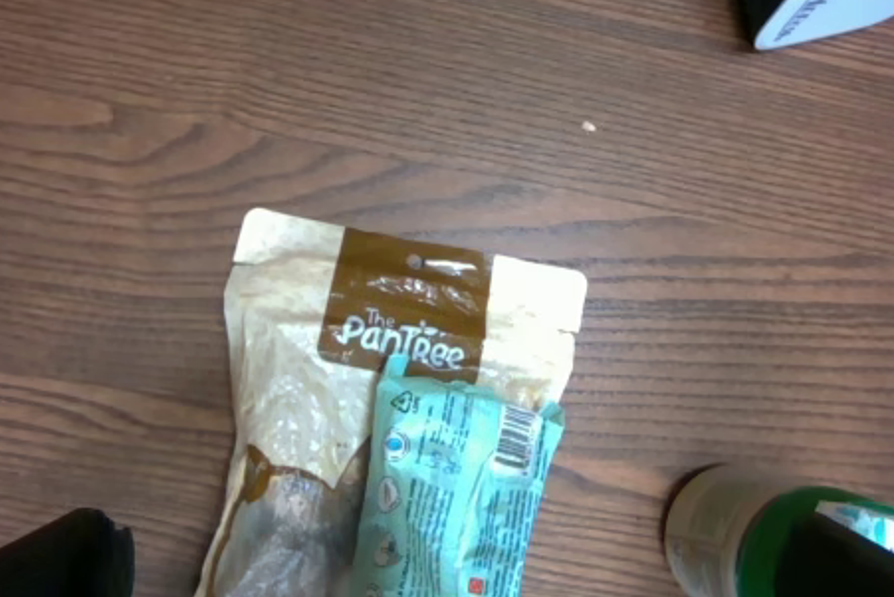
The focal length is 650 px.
If you covered the right half of this photo with your hand, would most of the green lid still be visible? Answer: no
Which side of the green lid would you tap to send it away from the middle of the picture, right or left? Answer: left
If the photo is flipped horizontally, on which side of the teal packet at pixel (x=462, y=447) would the bottle at pixel (x=736, y=510) appear: right or left? Answer: left
If the image is given a quarter turn counterclockwise, would the bottle at pixel (x=736, y=510) end up below or above the teal packet at pixel (x=462, y=447)? Answer: above
